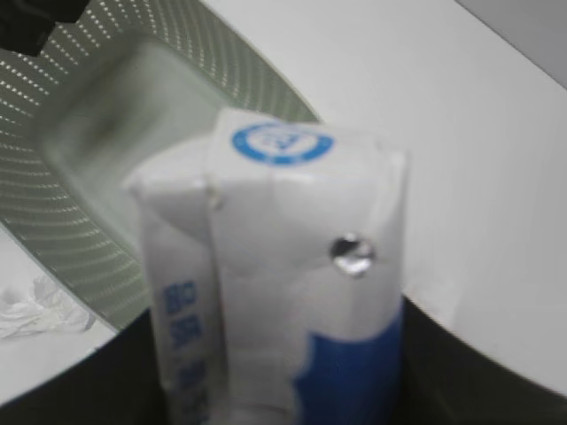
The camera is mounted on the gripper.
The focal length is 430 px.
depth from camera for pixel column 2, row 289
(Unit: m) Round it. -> 0.33 meters
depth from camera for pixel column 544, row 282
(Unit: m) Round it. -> 0.36 meters
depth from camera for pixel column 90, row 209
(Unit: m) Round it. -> 0.33 meters
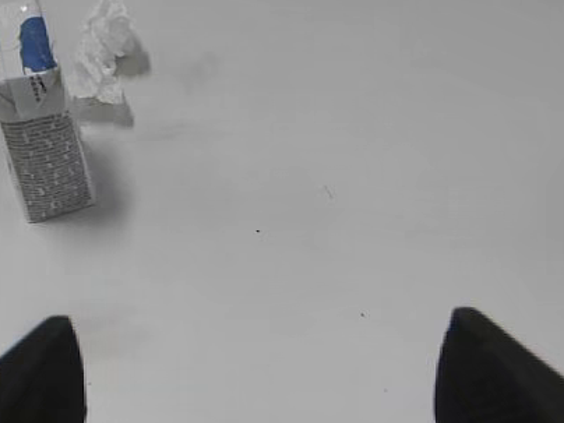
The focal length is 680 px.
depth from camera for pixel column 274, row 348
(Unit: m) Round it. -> 0.35 meters
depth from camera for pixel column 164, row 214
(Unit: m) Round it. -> 0.41 meters
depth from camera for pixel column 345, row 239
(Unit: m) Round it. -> 0.40 meters
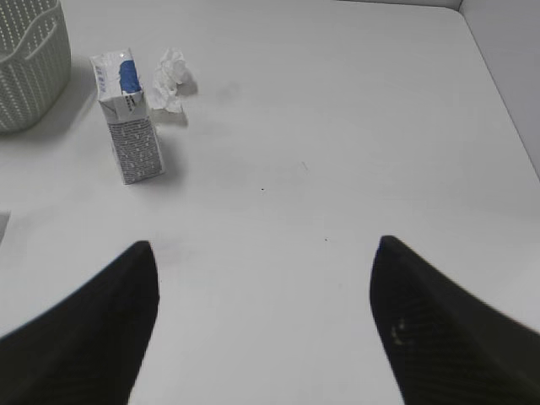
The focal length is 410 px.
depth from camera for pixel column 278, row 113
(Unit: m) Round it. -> 0.47 meters
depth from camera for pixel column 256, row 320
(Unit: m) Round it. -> 0.32 meters
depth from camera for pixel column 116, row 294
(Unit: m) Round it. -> 0.09 meters
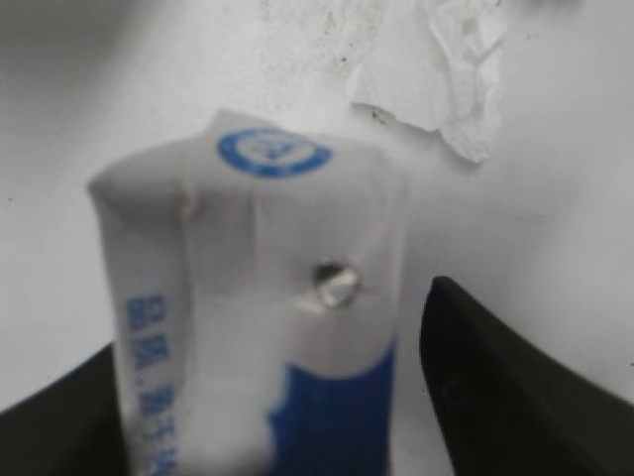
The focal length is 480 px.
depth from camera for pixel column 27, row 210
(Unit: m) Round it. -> 0.15 meters
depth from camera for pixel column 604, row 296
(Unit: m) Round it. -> 0.15 meters
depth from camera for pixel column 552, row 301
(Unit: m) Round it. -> 0.16 meters
